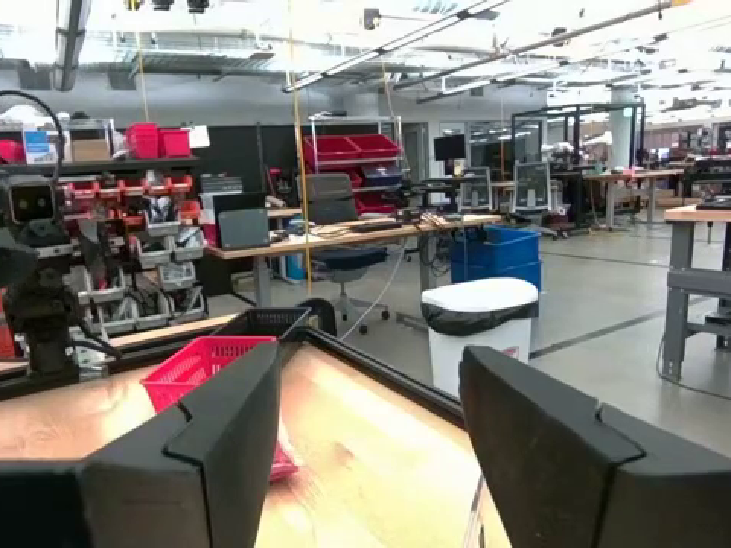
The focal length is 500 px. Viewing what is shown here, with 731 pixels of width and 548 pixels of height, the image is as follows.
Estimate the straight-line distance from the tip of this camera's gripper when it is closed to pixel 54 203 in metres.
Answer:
0.55

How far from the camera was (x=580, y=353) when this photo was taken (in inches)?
115.54

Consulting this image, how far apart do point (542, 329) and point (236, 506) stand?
137.57 inches

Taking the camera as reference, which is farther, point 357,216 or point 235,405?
point 357,216

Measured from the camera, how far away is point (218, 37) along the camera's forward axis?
4641 mm

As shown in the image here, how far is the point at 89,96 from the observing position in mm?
4583

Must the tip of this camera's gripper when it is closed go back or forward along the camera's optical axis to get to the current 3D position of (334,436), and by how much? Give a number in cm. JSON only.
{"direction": "forward", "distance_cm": 39.1}

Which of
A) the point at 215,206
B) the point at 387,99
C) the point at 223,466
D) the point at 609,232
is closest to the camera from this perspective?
the point at 223,466

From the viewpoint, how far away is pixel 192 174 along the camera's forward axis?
242.6cm

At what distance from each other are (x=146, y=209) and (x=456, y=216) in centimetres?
180.8

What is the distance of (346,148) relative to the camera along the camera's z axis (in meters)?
4.59

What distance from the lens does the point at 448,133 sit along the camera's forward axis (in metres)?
5.43

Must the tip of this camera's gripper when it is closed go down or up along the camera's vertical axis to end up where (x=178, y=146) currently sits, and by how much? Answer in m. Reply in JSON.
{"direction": "up", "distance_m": 0.651}

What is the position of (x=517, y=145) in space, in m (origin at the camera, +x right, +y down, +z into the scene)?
(1.670, -1.433, 5.644)

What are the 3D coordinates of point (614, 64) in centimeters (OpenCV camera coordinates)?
(266.0, -225.3, 551.6)

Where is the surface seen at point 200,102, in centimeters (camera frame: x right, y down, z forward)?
(-168.9, -174.5, 487.4)

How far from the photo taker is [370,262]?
3362mm

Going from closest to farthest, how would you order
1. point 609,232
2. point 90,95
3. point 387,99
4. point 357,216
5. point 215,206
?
point 215,206 → point 357,216 → point 90,95 → point 387,99 → point 609,232

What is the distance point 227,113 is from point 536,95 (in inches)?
135.31

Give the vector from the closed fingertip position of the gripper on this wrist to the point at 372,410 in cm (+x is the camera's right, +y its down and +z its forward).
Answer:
(0.6, 13.4, 44.4)

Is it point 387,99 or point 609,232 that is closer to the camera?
point 387,99

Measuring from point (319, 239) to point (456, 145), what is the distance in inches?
124.91

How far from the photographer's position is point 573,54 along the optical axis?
5430mm

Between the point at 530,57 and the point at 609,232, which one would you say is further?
the point at 609,232

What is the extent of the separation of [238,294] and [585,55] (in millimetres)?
4461

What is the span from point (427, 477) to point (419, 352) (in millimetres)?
2666

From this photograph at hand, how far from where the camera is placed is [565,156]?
575.5 cm
